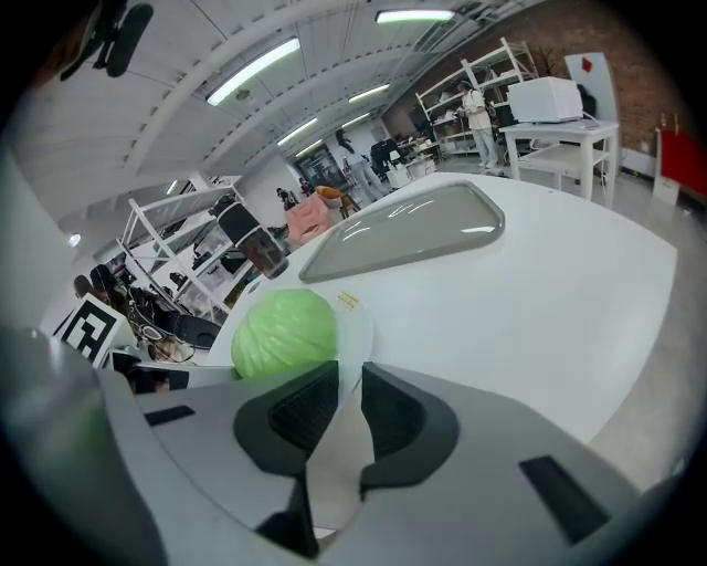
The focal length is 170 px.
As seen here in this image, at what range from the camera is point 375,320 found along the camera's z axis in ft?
0.570

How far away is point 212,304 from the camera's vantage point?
146.0 cm

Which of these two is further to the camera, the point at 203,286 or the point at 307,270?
the point at 203,286

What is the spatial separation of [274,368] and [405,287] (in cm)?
15.2

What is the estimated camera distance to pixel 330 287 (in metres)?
0.264

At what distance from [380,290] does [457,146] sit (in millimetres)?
5456

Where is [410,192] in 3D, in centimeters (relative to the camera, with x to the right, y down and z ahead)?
(16.1, -24.1, 41.7)

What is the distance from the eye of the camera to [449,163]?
3178 millimetres

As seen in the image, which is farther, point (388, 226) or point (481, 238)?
point (388, 226)

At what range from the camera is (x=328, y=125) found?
442.1 centimetres

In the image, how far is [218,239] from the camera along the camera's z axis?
6.229ft

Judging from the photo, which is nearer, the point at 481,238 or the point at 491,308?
the point at 491,308

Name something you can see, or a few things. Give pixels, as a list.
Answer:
- small sticker (348, 301)

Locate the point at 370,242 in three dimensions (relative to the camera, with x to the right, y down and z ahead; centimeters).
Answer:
(3.4, -7.0, 30.6)

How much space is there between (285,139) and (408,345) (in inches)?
210.82

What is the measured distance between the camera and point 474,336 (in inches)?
4.28

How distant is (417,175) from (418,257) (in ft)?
12.222

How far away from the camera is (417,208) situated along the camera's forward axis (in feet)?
1.038
